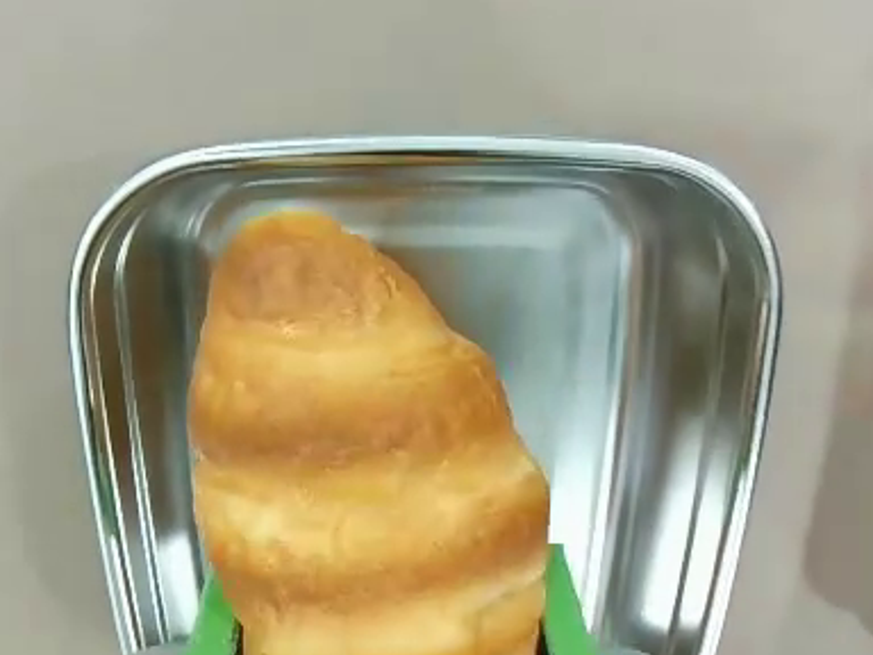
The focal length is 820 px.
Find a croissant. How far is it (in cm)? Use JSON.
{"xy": [373, 492], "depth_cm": 10.4}
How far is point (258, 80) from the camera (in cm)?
17.8
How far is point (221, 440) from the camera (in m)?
0.107
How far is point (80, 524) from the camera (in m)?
0.216
